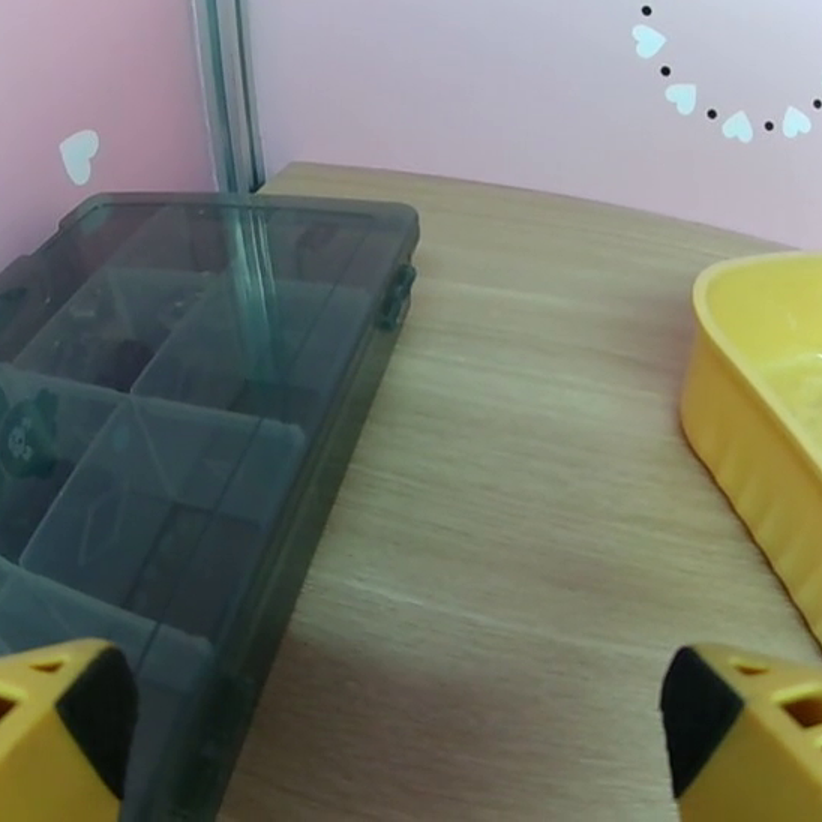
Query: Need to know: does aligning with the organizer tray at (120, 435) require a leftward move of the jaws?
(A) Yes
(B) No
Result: A
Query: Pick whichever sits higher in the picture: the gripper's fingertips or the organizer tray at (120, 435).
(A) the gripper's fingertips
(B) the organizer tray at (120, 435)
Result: B
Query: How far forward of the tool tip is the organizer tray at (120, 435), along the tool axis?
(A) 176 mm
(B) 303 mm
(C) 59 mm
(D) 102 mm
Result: D
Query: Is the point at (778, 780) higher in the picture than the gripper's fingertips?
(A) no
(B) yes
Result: A
